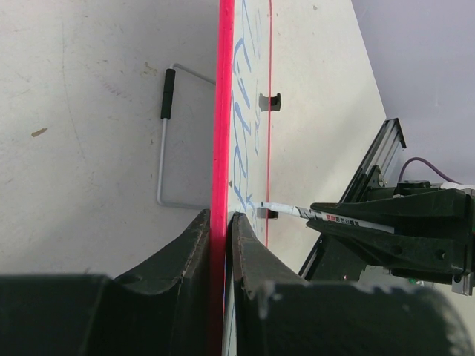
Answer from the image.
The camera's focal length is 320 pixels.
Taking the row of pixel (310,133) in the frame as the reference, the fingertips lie below it.
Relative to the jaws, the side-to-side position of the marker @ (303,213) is 7 centimeters to the right.
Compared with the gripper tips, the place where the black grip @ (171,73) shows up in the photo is higher.
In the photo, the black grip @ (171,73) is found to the left of the gripper.
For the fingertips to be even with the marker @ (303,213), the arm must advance 9 centimeters.
